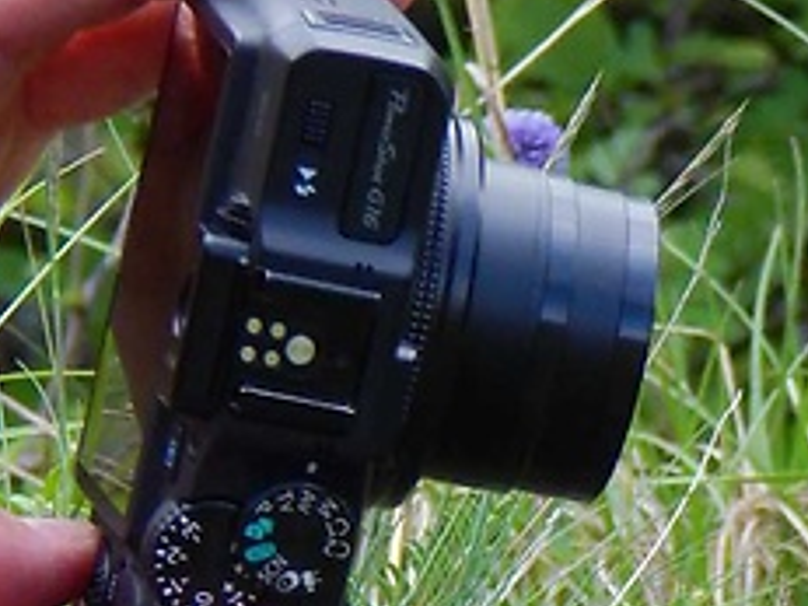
What is the maximum extent of the camera lens?
1.8 in
Range to the compact digital camera?
25.8 in
Say the depth of the camera lens.
26.7 in
